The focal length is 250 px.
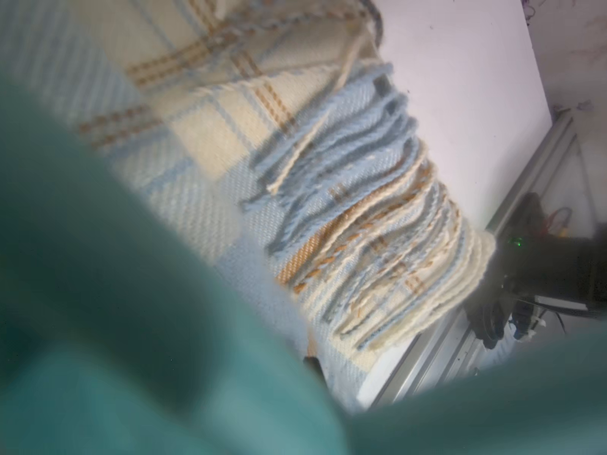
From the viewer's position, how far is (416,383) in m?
0.226

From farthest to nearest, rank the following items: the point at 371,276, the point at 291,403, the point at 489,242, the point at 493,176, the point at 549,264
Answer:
1. the point at 493,176
2. the point at 549,264
3. the point at 489,242
4. the point at 371,276
5. the point at 291,403

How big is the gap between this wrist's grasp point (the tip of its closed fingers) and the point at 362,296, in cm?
6.3

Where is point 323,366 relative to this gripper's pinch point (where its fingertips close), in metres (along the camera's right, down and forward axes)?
(0.010, 0.024, 0.049)

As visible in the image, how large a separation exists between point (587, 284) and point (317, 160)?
291mm

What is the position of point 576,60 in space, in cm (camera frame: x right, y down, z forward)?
(42.7, -24.6, 39.1)

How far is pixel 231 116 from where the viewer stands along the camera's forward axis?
11.5 cm

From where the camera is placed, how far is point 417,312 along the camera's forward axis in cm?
15.2

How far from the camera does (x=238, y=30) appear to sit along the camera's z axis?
109mm

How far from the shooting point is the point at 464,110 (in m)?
0.265

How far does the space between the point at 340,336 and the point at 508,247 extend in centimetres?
25.8

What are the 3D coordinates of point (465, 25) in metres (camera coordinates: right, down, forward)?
(0.172, -0.200, 0.266)

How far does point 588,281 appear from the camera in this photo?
0.235 m

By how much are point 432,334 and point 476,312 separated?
6.7cm

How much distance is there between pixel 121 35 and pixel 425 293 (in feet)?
0.597

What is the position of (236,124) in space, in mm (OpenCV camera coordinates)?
(-31, -44, 116)

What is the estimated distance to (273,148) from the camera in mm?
124

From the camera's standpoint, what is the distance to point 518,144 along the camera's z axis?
33.0 centimetres

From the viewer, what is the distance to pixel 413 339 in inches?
8.86

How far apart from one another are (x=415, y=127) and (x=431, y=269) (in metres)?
0.076

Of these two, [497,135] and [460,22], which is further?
[497,135]

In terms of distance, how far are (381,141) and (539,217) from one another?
33.6cm

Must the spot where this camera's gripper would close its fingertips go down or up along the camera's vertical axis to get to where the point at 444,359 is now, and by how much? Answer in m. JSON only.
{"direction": "down", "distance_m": 0.070}

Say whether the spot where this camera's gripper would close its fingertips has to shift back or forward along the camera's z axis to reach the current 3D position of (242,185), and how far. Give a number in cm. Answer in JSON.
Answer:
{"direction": "forward", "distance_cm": 2.1}

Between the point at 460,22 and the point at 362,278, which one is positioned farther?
the point at 460,22

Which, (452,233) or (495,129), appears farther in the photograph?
(495,129)

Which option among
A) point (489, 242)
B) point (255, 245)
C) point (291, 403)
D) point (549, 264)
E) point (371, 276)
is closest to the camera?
point (291, 403)
